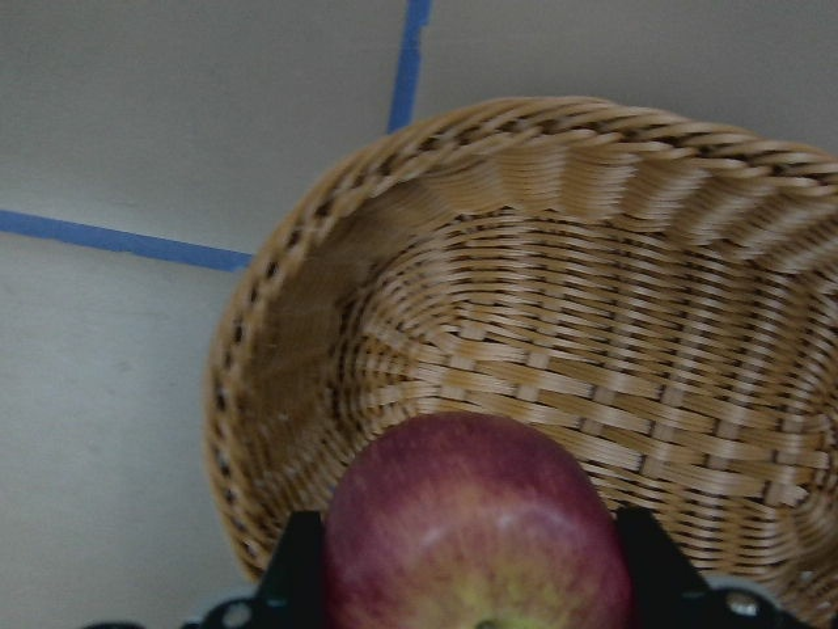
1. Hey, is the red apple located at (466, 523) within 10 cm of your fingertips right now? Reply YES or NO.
YES
